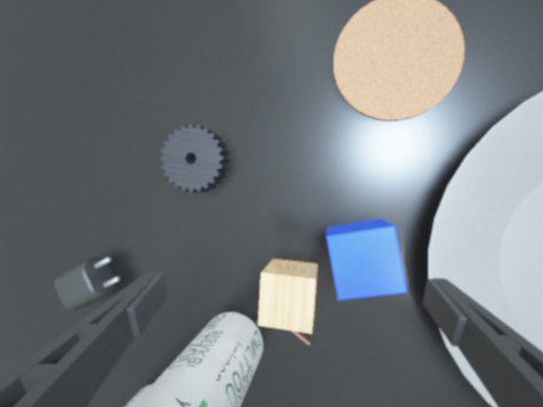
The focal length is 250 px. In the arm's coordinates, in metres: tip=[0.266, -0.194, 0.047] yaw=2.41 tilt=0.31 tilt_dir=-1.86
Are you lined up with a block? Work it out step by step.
Block: pixel (365, 259)
Going straight down, the gripper lands at: (312, 236)
Error right in the picture: about 0.036 m
Error up in the picture: about -0.006 m
Picture right, in the arm's axes = (cos(yaw), sin(yaw)) = (cos(2.41), sin(2.41)) = (-0.744, 0.668)
Picture up, in the arm's axes = (-sin(yaw), cos(yaw)) = (-0.668, -0.744)
Move = error right * picture right + error up * picture up = 0.036 * (-0.744, 0.668) + (-0.006) * (-0.668, -0.744) = (-0.023, 0.029) m
Goal = tip + move = (0.266, -0.194) + (-0.023, 0.029) = (0.243, -0.165) m
Distance to move = sqrt((-0.023)^2 + 0.029^2) = 0.037 m
Lined up (within 0.02 m)? 0.037 >= 0.02, so no
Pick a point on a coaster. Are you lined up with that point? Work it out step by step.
Coaster: pixel (399, 57)
Going straight down, the gripper lands at: (312, 236)
Error right in the picture: about 0.061 m
Error up in the picture: about 0.136 m
Picture right, in the arm's axes = (cos(yaw), sin(yaw)) = (cos(2.41), sin(2.41)) = (-0.744, 0.668)
Picture up, in the arm's axes = (-sin(yaw), cos(yaw)) = (-0.668, -0.744)
Move = error right * picture right + error up * picture up = 0.061 * (-0.744, 0.668) + 0.136 * (-0.668, -0.744) = (-0.136, -0.060) m
Goal = tip + move = (0.266, -0.194) + (-0.136, -0.060) = (0.130, -0.254) m
Distance to move = sqrt((-0.136)^2 + (-0.060)^2) = 0.149 m
Lined up (within 0.02 m)? 0.149 >= 0.02, so no
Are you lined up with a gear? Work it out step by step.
Gear: pixel (185, 156)
Going straight down, the gripper lands at: (312, 236)
Error right in the picture: about -0.104 m
Error up in the picture: about 0.065 m
Picture right, in the arm's axes = (cos(yaw), sin(yaw)) = (cos(2.41), sin(2.41)) = (-0.744, 0.668)
Picture up, in the arm's axes = (-sin(yaw), cos(yaw)) = (-0.668, -0.744)
Move = error right * picture right + error up * picture up = -0.104 * (-0.744, 0.668) + 0.065 * (-0.668, -0.744) = (0.034, -0.118) m
Goal = tip + move = (0.266, -0.194) + (0.034, -0.118) = (0.300, -0.312) m
Distance to move = sqrt(0.034^2 + (-0.118)^2) = 0.123 m
Lined up (within 0.02 m)? 0.123 >= 0.02, so no
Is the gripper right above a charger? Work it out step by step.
Charger: pixel (86, 283)
Going straight down, the gripper lands at: (312, 236)
Error right in the picture: about -0.192 m
Error up in the picture: about -0.043 m
Picture right, in the arm's axes = (cos(yaw), sin(yaw)) = (cos(2.41), sin(2.41)) = (-0.744, 0.668)
Picture up, in the arm's axes = (-sin(yaw), cos(yaw)) = (-0.668, -0.744)
Move = error right * picture right + error up * picture up = -0.192 * (-0.744, 0.668) + (-0.043) * (-0.668, -0.744) = (0.172, -0.096) m
Goal = tip + move = (0.266, -0.194) + (0.172, -0.096) = (0.438, -0.290) m
Distance to move = sqrt(0.172^2 + (-0.096)^2) = 0.197 m
Lined up (within 0.02 m)? 0.197 >= 0.02, so no
